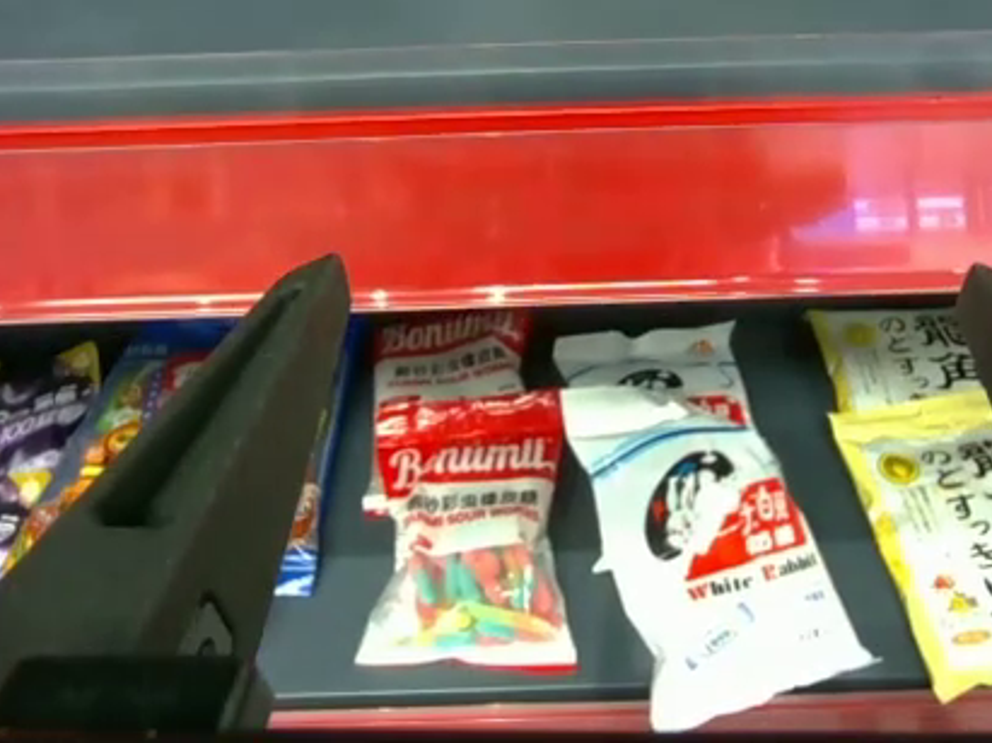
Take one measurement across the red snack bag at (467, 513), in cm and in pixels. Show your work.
True size: about 16.2 cm
Endpoints: (467, 401), (467, 662)
Size in the image = 662 - 401 = 261 px
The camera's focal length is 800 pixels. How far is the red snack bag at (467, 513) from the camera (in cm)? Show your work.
Depth = focal length * true size / size in the image = 800 * 16.2 / 261 = 49.7 cm
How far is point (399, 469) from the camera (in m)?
0.51
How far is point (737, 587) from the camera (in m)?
0.45
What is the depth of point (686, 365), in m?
0.58
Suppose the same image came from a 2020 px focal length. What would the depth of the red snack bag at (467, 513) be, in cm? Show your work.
Depth = focal length * true size / size in the image = 2020 * 16.2 / 261 = 125.4 cm
